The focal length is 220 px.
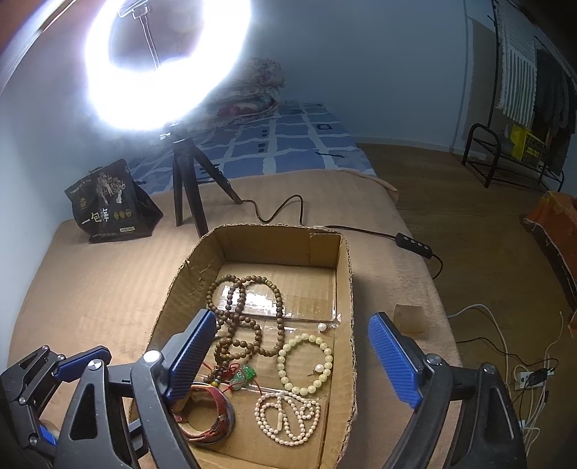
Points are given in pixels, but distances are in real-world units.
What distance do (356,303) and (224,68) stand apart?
0.31m

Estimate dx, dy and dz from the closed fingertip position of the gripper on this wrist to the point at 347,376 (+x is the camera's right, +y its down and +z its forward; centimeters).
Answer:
(4.4, 6.3, 2.3)

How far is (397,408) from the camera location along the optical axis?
0.16 meters

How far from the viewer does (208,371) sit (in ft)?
0.66

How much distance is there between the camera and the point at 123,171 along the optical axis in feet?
0.97

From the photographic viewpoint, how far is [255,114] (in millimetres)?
881

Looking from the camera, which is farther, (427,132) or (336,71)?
(427,132)

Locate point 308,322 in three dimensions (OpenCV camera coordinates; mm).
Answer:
(20, 78, 234)

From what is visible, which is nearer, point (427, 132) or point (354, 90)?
point (354, 90)

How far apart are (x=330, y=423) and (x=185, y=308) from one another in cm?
19.0

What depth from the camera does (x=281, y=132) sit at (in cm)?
74.8

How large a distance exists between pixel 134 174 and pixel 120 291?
62.9cm

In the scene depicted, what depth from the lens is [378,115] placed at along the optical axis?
128.6 cm

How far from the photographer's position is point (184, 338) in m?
0.09

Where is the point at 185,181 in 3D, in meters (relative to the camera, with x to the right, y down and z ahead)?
(-0.151, -0.100, 0.286)

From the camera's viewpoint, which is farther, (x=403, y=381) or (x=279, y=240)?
(x=279, y=240)

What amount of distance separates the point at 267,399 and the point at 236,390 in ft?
0.11

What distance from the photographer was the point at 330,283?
0.27 m

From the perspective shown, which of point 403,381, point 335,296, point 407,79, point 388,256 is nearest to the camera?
point 403,381

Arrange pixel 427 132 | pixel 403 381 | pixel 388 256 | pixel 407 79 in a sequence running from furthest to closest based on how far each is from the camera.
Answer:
pixel 427 132
pixel 407 79
pixel 388 256
pixel 403 381

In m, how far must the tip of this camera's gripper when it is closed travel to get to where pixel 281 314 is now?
0.11

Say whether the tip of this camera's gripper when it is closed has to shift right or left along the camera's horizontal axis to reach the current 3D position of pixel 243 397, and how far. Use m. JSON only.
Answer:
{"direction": "left", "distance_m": 0.047}

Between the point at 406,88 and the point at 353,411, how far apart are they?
1.77 meters

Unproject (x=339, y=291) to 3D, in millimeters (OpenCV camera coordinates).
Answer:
(55, 45, 238)

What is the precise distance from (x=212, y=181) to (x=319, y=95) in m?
1.16

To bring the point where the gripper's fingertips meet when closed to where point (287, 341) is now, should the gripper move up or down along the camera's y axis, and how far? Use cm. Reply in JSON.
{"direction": "down", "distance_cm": 5.9}

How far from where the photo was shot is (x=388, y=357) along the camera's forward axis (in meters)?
0.09
